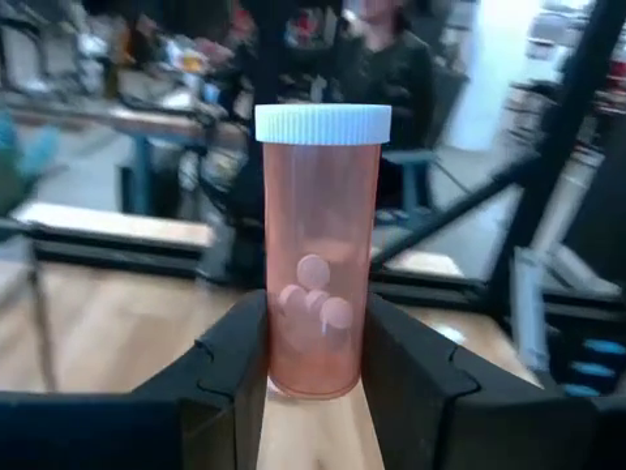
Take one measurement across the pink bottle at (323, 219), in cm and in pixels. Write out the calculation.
True size ≈ 6.2 cm
Endpoints: (323, 105), (323, 397)
Apparent size = 397 − 105 = 292 px
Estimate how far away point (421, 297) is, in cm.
60.8
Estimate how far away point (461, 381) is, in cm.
6.3
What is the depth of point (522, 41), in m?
4.230
